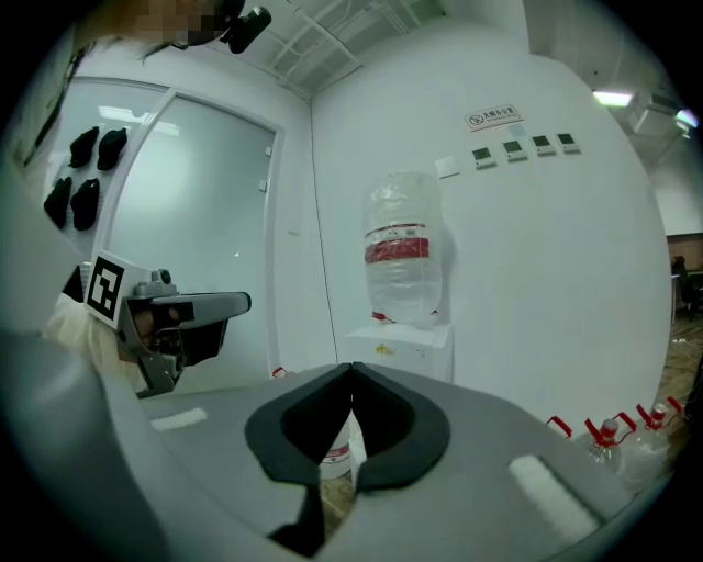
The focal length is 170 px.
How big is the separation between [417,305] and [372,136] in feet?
3.317

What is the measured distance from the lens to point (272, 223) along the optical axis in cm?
104.2

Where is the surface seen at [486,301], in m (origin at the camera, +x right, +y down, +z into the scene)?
(0.484, 0.081, 0.499)

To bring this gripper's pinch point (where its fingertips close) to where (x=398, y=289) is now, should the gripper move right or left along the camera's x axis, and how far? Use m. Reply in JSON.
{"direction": "right", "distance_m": 0.139}

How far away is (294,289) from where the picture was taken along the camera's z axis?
3.634 ft

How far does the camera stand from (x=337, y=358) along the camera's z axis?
0.920 metres

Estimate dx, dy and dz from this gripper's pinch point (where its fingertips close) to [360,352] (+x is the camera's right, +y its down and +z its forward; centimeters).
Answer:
(3.5, 17.2, 37.1)

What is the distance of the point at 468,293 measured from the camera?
541 mm

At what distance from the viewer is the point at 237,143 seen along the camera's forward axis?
0.881m

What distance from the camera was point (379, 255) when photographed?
494mm

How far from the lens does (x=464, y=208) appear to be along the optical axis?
55.2 cm

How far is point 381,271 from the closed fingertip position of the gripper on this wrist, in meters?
0.403

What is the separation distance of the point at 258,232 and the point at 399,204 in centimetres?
92.6

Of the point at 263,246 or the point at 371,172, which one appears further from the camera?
the point at 263,246

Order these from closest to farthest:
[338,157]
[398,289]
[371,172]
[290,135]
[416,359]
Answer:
1. [416,359]
2. [398,289]
3. [371,172]
4. [338,157]
5. [290,135]

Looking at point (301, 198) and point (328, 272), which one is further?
point (301, 198)

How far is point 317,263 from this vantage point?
105.0 centimetres

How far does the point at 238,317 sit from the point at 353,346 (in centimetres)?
76.1

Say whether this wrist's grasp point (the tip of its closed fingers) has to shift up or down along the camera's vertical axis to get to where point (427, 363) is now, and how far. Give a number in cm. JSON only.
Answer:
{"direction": "down", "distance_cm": 15.5}

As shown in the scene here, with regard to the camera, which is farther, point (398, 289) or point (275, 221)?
point (275, 221)

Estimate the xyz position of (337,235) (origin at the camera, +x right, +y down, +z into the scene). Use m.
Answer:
(-0.082, -0.256, 0.955)

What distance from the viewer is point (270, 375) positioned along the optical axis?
86.8 cm

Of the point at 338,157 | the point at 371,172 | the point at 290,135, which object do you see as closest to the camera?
the point at 371,172

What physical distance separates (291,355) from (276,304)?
353 mm

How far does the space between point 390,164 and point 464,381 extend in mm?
1052

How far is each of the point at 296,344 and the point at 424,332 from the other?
87.9cm

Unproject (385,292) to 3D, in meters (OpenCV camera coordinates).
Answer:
(0.099, 0.041, 0.482)
